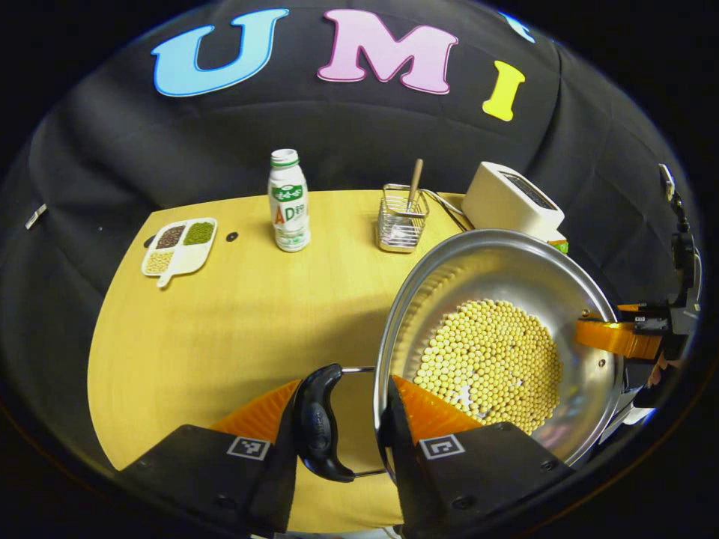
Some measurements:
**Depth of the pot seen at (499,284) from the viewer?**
22.5cm

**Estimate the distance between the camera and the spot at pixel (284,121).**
45.5cm

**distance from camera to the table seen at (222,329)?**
31.0cm

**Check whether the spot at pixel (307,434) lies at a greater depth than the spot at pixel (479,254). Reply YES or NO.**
NO

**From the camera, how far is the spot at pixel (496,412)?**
15.9cm

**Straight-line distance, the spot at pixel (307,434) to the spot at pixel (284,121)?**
63.5cm

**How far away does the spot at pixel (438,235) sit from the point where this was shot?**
50.3cm

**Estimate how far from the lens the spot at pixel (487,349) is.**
19.9cm

